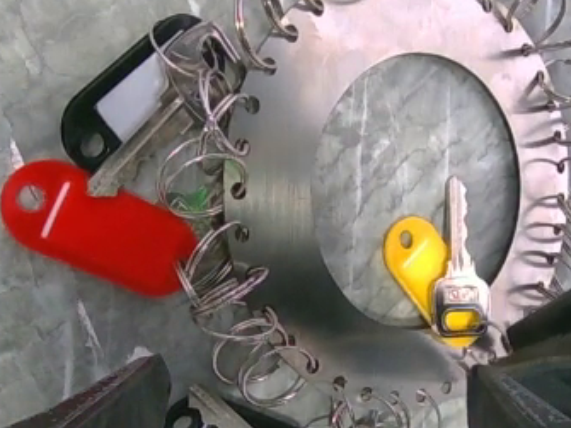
Q1. Gust hitting the white label at (x=121, y=104) on its outward-facing side: would it move right or left in the photo?
A1. right

Q2. If the white label at (x=121, y=104) swapped spots with whatever lies at the centre of the frame, would the centre item head right or left?
A2. left

Q3. If this image were projected onto a see-through screen, is the red plastic key tag at (x=96, y=232) on the right or left for viewers on the projector's side?
A3. left

